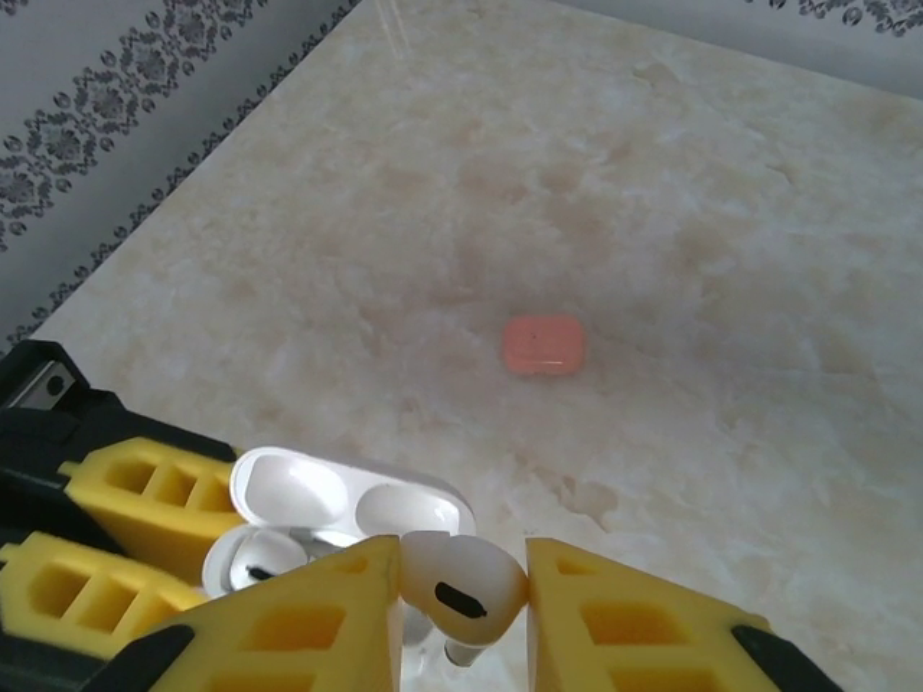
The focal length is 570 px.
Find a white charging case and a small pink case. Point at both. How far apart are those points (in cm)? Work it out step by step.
White charging case: pixel (354, 505), depth: about 13.3 cm
Small pink case: pixel (544, 343), depth: about 41.2 cm
Offset in the image plane: about 9.5 cm
Depth offset = 41.2 - 13.3 = 27.9 cm
Distance = sqrt(offset in the image plane^2 + depth offset^2) = sqrt(9.5^2 + 27.9^2) = 29.5 cm
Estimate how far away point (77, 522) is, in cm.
14.1
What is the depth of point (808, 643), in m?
0.32
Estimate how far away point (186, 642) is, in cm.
6.0
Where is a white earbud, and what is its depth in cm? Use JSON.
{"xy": [457, 575], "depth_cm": 8.3}
